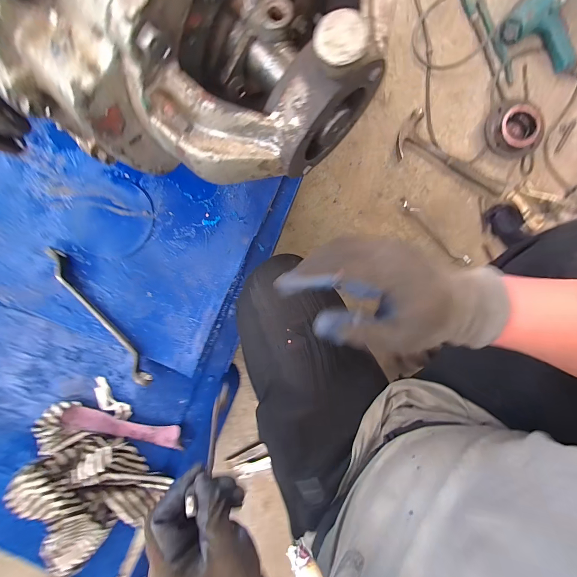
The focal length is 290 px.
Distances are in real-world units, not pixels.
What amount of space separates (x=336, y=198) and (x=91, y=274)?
62.7 centimetres

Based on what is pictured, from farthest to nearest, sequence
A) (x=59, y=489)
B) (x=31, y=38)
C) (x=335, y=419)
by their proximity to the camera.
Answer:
1. (x=59, y=489)
2. (x=335, y=419)
3. (x=31, y=38)

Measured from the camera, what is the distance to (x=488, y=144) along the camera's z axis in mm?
797

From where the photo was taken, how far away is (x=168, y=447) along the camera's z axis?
0.592m

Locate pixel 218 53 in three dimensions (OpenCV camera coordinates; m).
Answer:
(-0.082, -0.275, 0.341)

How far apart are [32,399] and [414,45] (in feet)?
4.177

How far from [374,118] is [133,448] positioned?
1001mm

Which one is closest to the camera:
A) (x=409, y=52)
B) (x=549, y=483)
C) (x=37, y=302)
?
(x=549, y=483)

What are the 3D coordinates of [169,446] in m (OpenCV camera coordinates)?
(-0.246, 0.325, 0.589)

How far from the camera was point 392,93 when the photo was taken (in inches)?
31.83

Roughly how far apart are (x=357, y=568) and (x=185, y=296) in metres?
0.494

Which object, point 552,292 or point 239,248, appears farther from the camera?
point 239,248

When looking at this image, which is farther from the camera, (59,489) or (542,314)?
(59,489)

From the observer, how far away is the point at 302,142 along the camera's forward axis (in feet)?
1.050

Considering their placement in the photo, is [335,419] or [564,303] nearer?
[564,303]

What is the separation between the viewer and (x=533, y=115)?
0.763m

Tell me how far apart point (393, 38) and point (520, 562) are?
107.7 cm

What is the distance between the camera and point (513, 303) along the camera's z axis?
0.800 feet

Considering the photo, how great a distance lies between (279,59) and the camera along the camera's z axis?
0.337m

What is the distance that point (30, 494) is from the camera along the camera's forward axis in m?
0.497

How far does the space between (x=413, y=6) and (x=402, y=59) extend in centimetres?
13.8

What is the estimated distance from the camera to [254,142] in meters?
0.328

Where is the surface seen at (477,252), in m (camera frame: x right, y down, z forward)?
(0.527, -0.099, 0.817)
